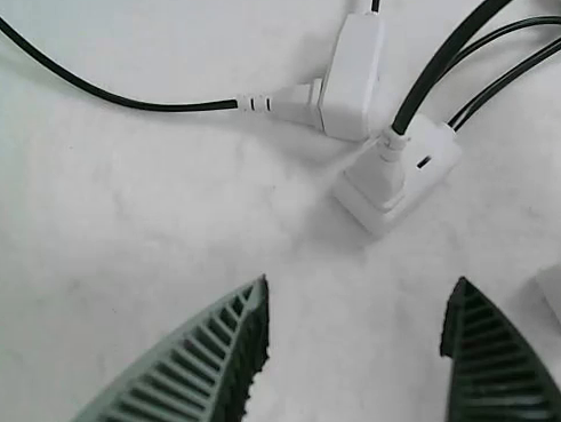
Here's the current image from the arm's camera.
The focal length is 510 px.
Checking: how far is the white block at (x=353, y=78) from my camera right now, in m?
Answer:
Roughly 0.211 m.
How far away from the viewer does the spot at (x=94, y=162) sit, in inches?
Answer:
The spot at (x=94, y=162) sits about 9.2 in away.
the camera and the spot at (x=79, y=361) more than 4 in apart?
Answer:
Yes.
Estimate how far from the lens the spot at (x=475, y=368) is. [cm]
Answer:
Somewhere near 9.5 cm.
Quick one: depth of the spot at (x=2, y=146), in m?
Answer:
Looks like 0.238 m.
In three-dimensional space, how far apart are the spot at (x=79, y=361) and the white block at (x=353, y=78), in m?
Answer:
About 0.155 m apart.
